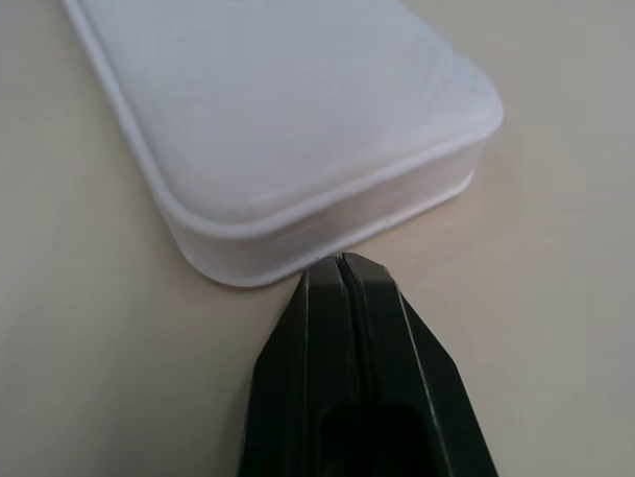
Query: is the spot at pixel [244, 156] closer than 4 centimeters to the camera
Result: no
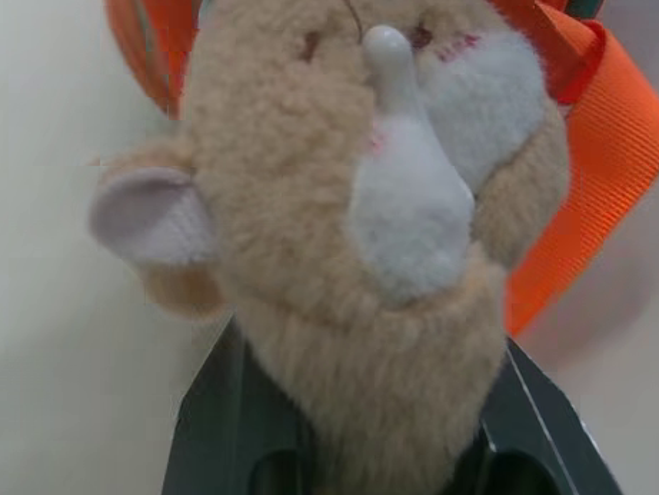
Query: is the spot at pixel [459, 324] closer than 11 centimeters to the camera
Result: yes
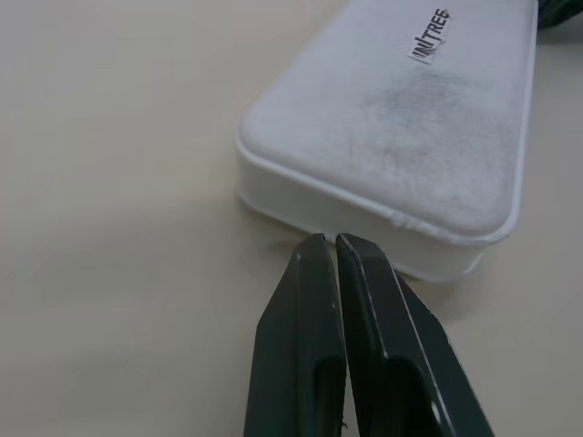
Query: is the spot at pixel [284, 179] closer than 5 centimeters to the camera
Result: no
